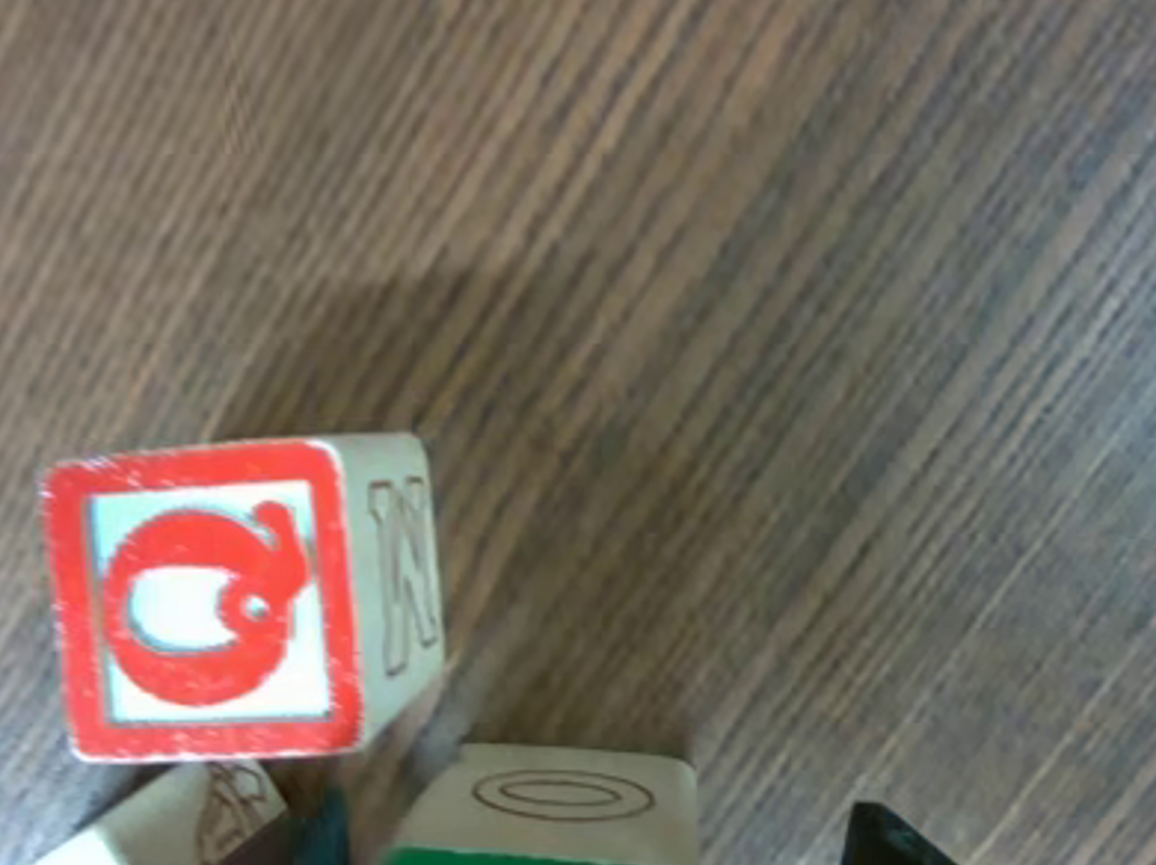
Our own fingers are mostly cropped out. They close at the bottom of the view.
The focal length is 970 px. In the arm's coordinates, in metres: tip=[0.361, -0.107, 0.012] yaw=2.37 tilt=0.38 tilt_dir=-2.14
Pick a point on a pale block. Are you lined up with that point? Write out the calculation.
Pale block: at (546, 857)
Where the gripper would land: (590, 848)
Error right in the image ~ -0.003 m
Error up in the image ~ 0.003 m
Image right, in the arm's axes = (cos(yaw), sin(yaw)) = (cos(2.37), sin(2.37)) = (-0.717, 0.697)
Image up, in the arm's axes = (-sin(yaw), cos(yaw)) = (-0.697, -0.717)
Move = error right * image right + error up * image up = -0.003 * (-0.717, 0.697) + 0.003 * (-0.697, -0.717) = (0.000, -0.004) m
Target = tip + move = (0.361, -0.107) + (0.000, -0.004) = (0.361, -0.111) m
Distance to move = sqrt(0.000**2 + (-0.004)**2) = 0.004 m
Lined up (within 0.02 m)? 0.004 < 0.02, so yes
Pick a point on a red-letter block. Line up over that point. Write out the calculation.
Red-letter block: at (241, 555)
Where the gripper would land: (590, 848)
Error right in the image ~ -0.031 m
Error up in the image ~ 0.029 m
Image right, in the arm's axes = (cos(yaw), sin(yaw)) = (cos(2.37), sin(2.37)) = (-0.717, 0.697)
Image up, in the arm's axes = (-sin(yaw), cos(yaw)) = (-0.697, -0.717)
Move = error right * image right + error up * image up = -0.031 * (-0.717, 0.697) + 0.029 * (-0.697, -0.717) = (0.002, -0.042) m
Target = tip + move = (0.361, -0.107) + (0.002, -0.042) = (0.363, -0.149) m
Distance to move = sqrt(0.002**2 + (-0.042)**2) = 0.042 m
Lined up before moving (within 0.02 m)? 0.042 >= 0.02, so no
